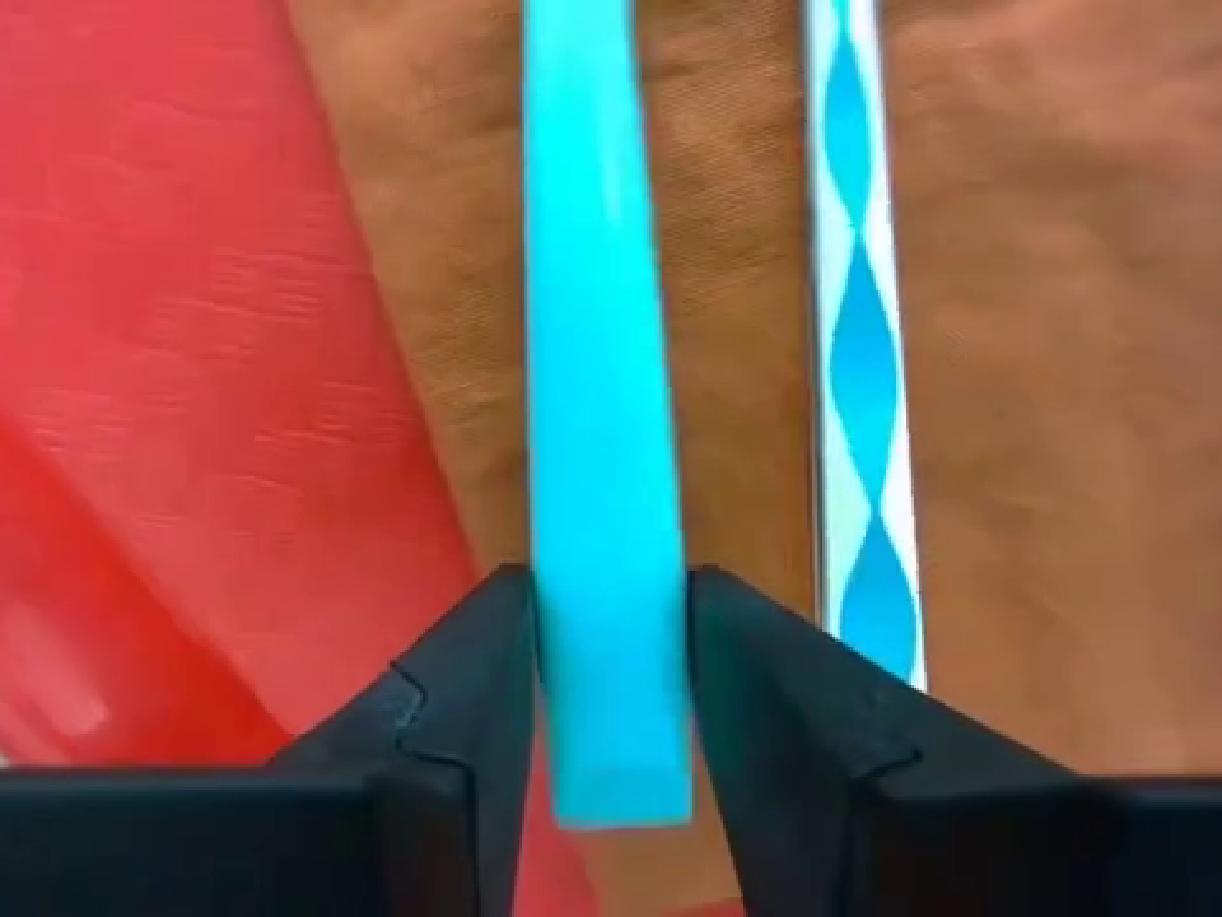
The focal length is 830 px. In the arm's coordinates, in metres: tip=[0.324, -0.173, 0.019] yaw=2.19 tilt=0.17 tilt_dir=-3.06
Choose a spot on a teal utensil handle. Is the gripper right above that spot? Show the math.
Teal utensil handle: pixel (604, 492)
Going straight down, the gripper lands at: (622, 610)
Error right in the image ~ -0.004 m
Error up in the image ~ 0.017 m
Image right, in the arm's axes = (cos(yaw), sin(yaw)) = (cos(2.19), sin(2.19)) = (-0.580, 0.814)
Image up, in the arm's axes = (-sin(yaw), cos(yaw)) = (-0.814, -0.580)
Move = error right * image right + error up * image up = -0.004 * (-0.580, 0.814) + 0.017 * (-0.814, -0.580) = (-0.012, -0.013) m
Goal = tip + move = (0.324, -0.173) + (-0.012, -0.013) = (0.312, -0.186) m
Length of the move = sqrt((-0.012)**2 + (-0.013)**2) = 0.018 m
Lined up (within 0.02 m)? 0.018 < 0.02, so yes
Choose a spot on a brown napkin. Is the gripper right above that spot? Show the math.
Brown napkin: pixel (1095, 113)
Going straight down, the gripper lands at: (622, 610)
Error right in the image ~ 0.057 m
Error up in the image ~ 0.063 m
Image right, in the arm's axes = (cos(yaw), sin(yaw)) = (cos(2.19), sin(2.19)) = (-0.580, 0.814)
Image up, in the arm's axes = (-sin(yaw), cos(yaw)) = (-0.814, -0.580)
Move = error right * image right + error up * image up = 0.057 * (-0.580, 0.814) + 0.063 * (-0.814, -0.580) = (-0.084, 0.010) m
Goal = tip + move = (0.324, -0.173) + (-0.084, 0.010) = (0.240, -0.163) m
Length of the move = sqrt((-0.084)**2 + 0.010**2) = 0.085 m
Lined up (within 0.02 m)? 0.085 >= 0.02, so no
